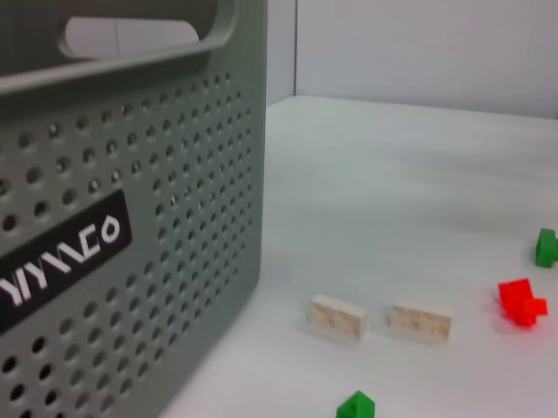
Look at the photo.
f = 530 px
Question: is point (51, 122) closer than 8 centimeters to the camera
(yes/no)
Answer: No

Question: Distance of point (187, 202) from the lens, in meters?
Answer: 0.219

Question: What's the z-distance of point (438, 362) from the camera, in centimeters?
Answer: 27.5

